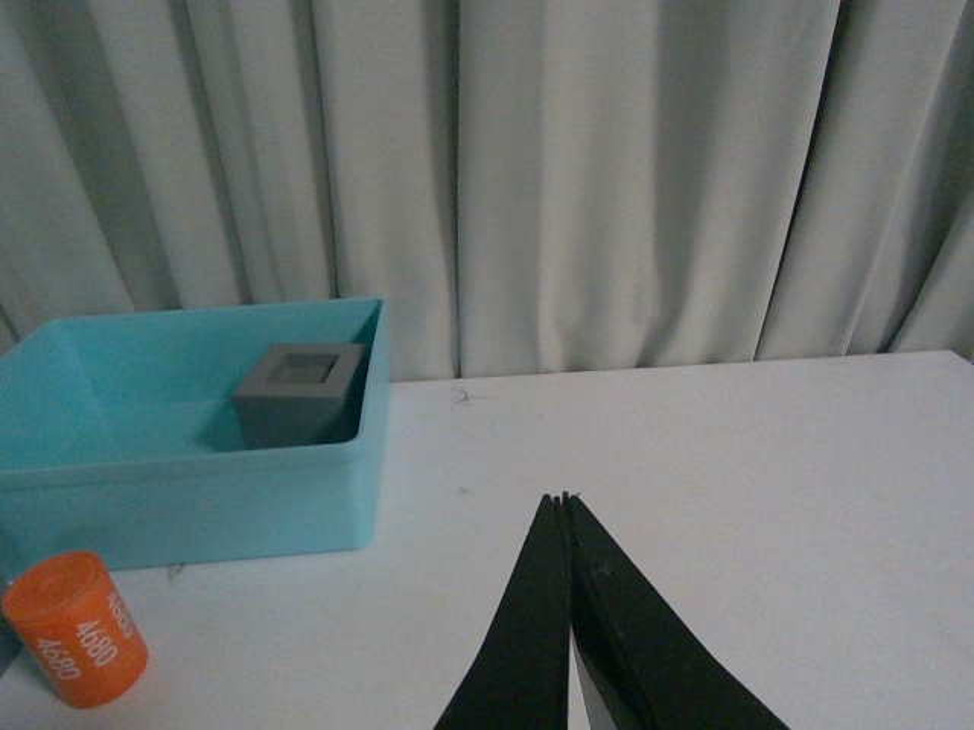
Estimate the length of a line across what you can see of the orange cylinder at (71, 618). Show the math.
Physical span ~ 9.2 cm
Opposite edges: (38, 563), (118, 696)
Span in pixels = sqrt((118 - 38)**2 + (696 - 563)**2) = 155 px
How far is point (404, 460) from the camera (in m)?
0.542
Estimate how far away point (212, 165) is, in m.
0.523
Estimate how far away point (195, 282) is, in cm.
56.6
